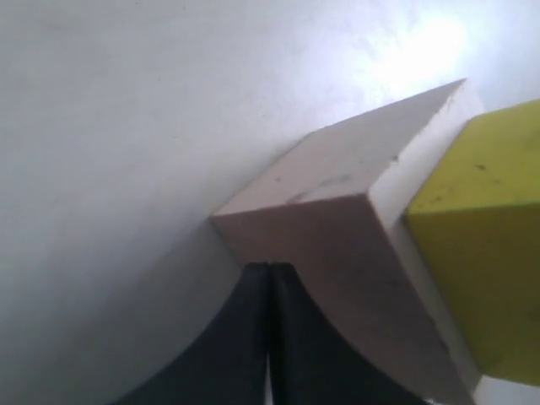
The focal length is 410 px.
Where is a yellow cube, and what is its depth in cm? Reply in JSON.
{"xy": [481, 254], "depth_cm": 10.5}
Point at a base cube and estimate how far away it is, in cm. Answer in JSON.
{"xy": [337, 229], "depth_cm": 12.2}
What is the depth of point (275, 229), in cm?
14.4
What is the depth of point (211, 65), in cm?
18.3
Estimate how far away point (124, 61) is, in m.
0.16
